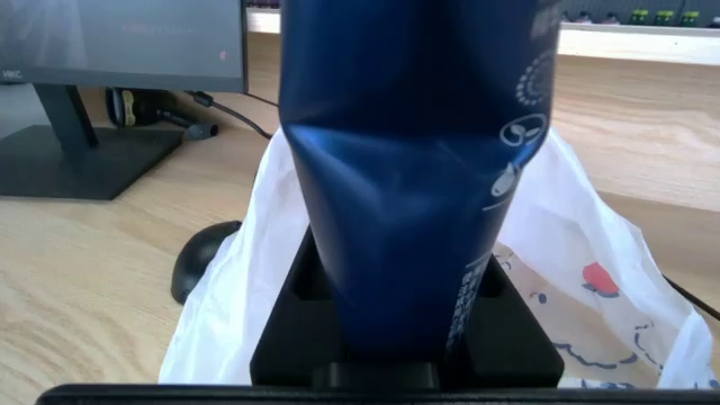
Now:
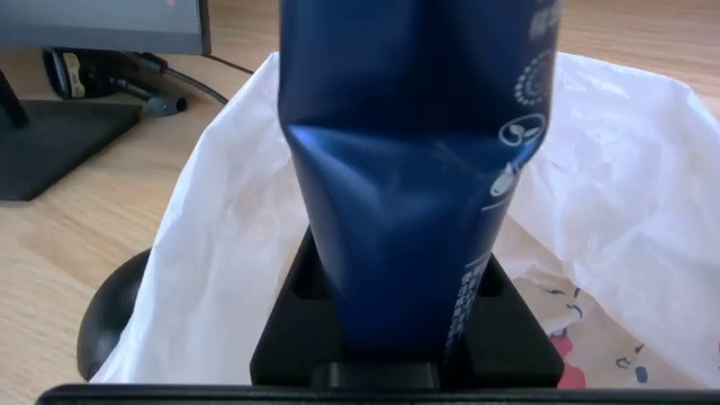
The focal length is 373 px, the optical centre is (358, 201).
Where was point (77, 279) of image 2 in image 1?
[159, 249]
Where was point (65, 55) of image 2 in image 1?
[123, 92]
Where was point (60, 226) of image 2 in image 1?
[138, 216]
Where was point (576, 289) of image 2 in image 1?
[511, 250]
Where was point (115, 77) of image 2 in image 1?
[161, 109]
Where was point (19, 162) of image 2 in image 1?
[100, 173]
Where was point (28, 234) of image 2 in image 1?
[117, 221]
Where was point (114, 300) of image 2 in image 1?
[195, 254]
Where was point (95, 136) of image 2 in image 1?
[151, 154]
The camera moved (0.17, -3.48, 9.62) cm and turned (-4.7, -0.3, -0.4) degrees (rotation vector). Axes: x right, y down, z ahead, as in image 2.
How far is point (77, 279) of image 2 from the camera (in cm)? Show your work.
In image 1: (159, 249)
Lens distortion: small
Corrected for the turn = (159, 249) rotated by (4.7, 0.3, 0.4) degrees = (163, 217)
Parallax in x = 163 - 77 = 86 px
Pixels from centre = 163 - 358 = -195 px
Depth = (focal length · move right - pixels from centre · move ahead) / parallax = (373 · 0.17 - (-195) · 9.62) / 86 = (63.41 - (-1875.9)) / 86 = 1939.31 / 86 = 22.6 cm
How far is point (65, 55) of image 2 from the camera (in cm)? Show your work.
In image 1: (123, 92)
Lens distortion: small
Corrected for the turn = (123, 92) rotated by (4.7, 0.3, 0.4) degrees = (120, 57)
Parallax in x = 120 - 65 = 55 px
Pixels from centre = 120 - 358 = -238 px
Depth = (focal length · move right - pixels from centre · move ahead) / parallax = (373 · 0.17 - (-238) · 9.62) / 55 = (63.41 - (-2289.56)) / 55 = 2352.97 / 55 = 42.8 cm
